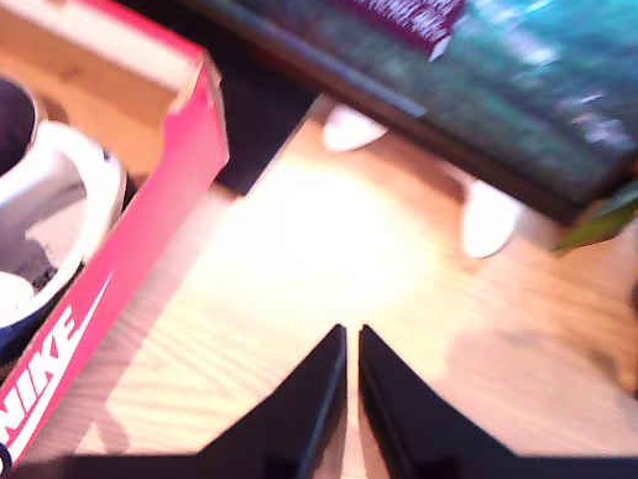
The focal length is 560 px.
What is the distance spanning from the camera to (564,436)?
36.4cm

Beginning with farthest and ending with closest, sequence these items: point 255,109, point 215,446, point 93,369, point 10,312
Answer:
1. point 255,109
2. point 93,369
3. point 10,312
4. point 215,446

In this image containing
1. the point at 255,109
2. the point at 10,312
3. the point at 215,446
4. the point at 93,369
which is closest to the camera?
the point at 215,446

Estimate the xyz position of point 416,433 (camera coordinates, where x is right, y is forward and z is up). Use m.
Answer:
(0.014, 0.084, -0.029)

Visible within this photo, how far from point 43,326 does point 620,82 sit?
0.897ft

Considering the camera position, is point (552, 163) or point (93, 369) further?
point (93, 369)

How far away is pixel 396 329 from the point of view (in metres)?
0.380

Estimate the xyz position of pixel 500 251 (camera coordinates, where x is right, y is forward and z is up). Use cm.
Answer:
(13.4, 41.1, -0.9)

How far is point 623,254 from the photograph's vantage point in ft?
1.382

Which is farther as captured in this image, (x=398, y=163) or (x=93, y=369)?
(x=398, y=163)

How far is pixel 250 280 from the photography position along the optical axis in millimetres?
383

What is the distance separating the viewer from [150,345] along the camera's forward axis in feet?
1.181

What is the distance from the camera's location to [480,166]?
0.969 feet

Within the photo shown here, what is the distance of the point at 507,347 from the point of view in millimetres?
384

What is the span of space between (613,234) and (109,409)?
35.5 centimetres

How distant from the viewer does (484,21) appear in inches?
9.05

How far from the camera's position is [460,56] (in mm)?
249

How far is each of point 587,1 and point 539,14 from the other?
1.8 centimetres

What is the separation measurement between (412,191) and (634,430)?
220 mm

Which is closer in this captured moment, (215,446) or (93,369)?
(215,446)

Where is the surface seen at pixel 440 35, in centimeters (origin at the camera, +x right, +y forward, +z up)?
(5.4, 24.5, 9.1)

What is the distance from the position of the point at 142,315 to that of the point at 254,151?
139mm

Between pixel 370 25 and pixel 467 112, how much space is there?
0.207 feet
